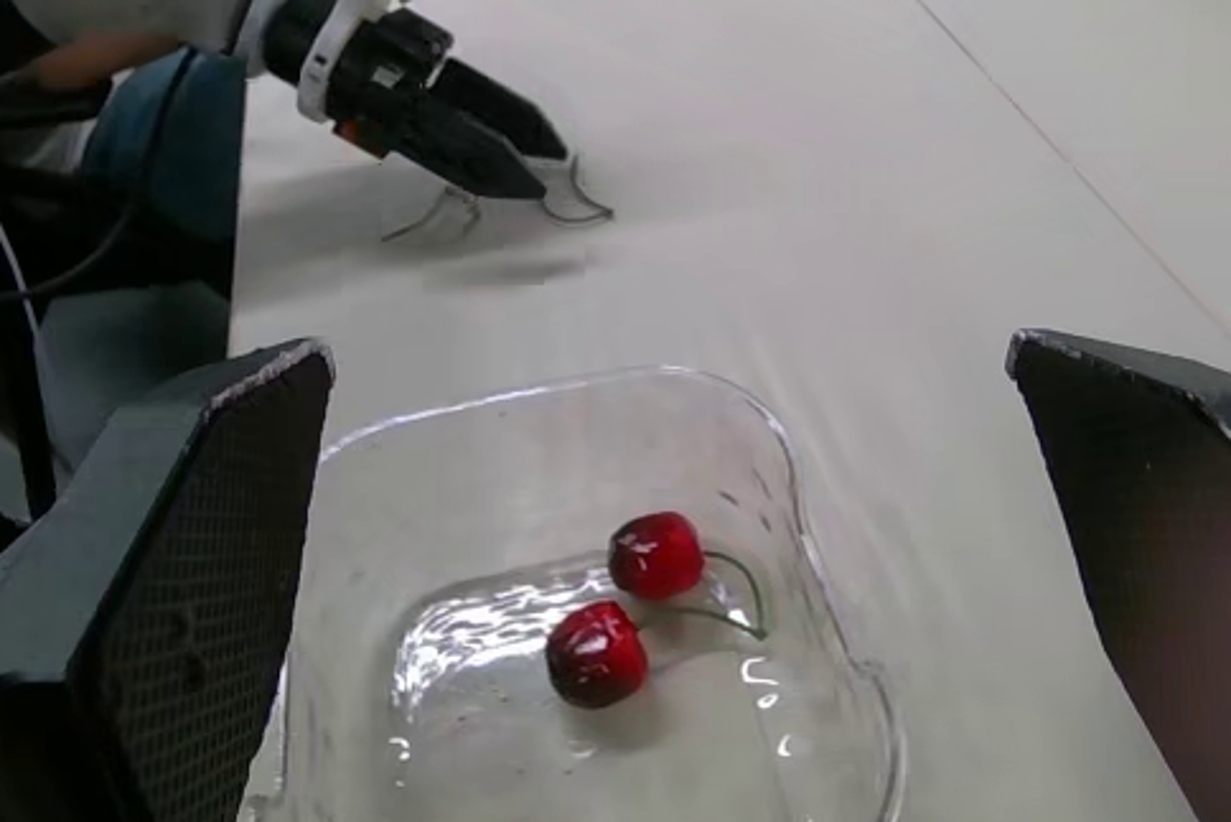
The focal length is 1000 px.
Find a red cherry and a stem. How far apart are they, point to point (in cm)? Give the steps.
Red cherry: at (593, 652), depth ≈ 29.3 cm
Stem: at (723, 558), depth ≈ 33.2 cm
Offset across the image ≈ 4.7 cm
Depth offset = 33.2 − 29.3 = 3.9 cm
Distance = √(offset across the image² + depth offset²) = √(4.7² + 3.9²) = 6.1 cm
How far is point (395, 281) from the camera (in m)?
0.450
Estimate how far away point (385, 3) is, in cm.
42.3
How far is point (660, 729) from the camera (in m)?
0.299
